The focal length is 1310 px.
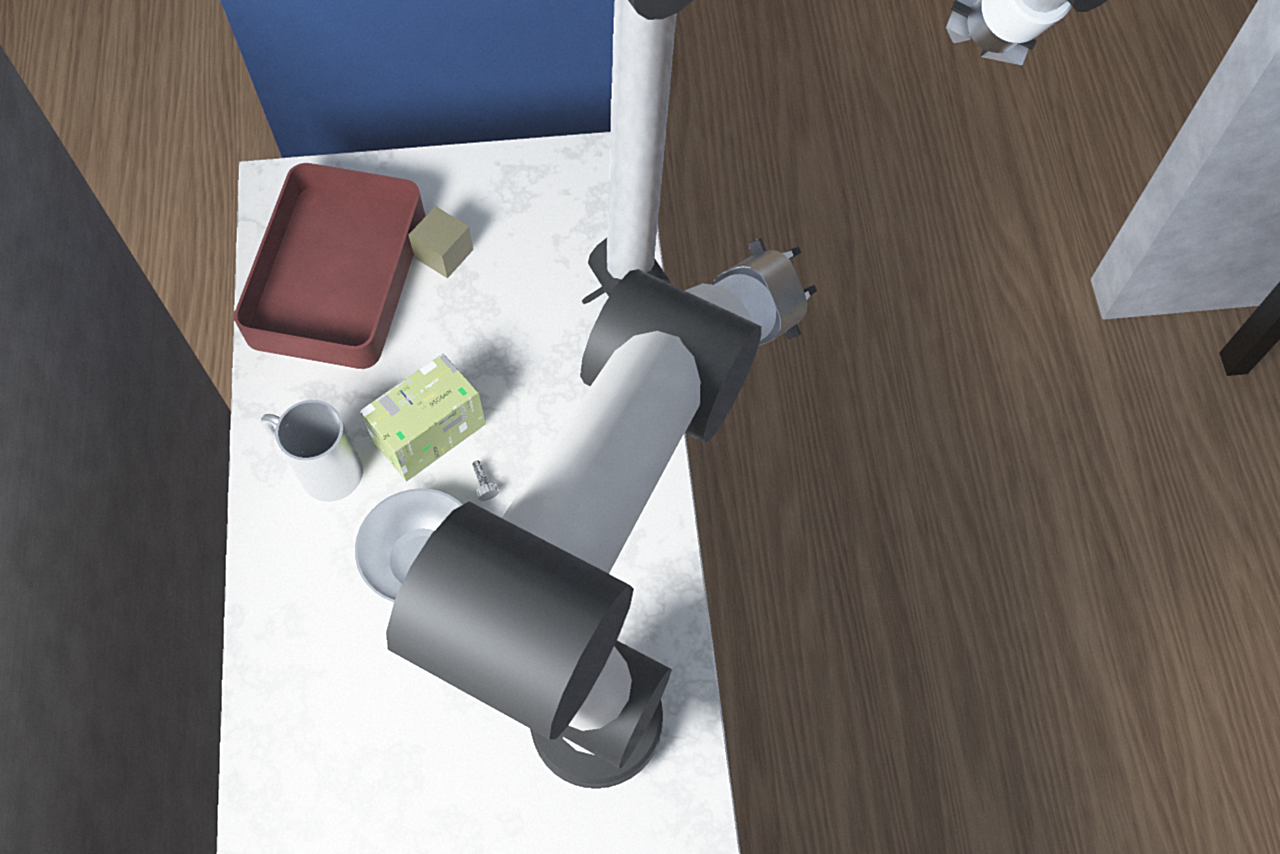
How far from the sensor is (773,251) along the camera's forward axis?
3.870ft

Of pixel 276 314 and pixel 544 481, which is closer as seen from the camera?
pixel 544 481

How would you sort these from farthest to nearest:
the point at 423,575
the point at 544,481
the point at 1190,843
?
the point at 1190,843
the point at 544,481
the point at 423,575

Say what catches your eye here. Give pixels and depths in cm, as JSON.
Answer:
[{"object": "cube", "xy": [441, 242], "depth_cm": 153.2}, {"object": "mug", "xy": [312, 439], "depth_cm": 144.4}]

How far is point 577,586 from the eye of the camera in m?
0.751

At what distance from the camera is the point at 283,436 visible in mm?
1378

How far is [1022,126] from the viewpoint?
2.721 m

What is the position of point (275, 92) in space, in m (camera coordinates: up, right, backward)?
(0.466, -0.508, -1.826)

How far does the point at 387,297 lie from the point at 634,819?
64.3cm

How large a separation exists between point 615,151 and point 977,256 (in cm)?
159.3

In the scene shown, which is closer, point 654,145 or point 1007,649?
point 654,145

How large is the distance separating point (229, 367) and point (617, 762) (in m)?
1.546

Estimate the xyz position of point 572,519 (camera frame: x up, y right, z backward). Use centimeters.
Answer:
(-5.7, -4.2, -81.4)

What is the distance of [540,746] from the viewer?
129.8 cm

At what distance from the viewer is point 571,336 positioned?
60.51 inches

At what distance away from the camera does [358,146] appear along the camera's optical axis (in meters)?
1.951

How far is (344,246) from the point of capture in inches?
62.38

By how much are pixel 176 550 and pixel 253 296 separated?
0.536m
